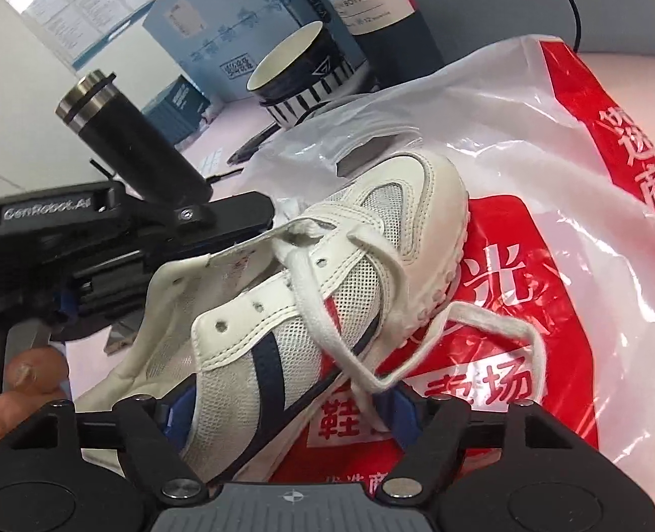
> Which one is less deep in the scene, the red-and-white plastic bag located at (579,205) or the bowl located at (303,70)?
the red-and-white plastic bag
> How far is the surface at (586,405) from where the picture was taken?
It's roughly 11.1 cm from the lens.
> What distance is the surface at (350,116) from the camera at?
That's 25.9 cm.
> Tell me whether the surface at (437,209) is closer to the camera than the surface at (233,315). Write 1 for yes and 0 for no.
0
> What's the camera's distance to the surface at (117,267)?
Looks like 17.0 cm.
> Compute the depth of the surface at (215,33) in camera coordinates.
I'd say 53.5 cm.
